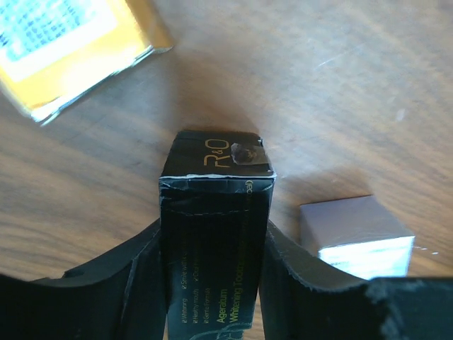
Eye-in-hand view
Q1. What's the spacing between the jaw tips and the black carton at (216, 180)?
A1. About 5.9 cm.

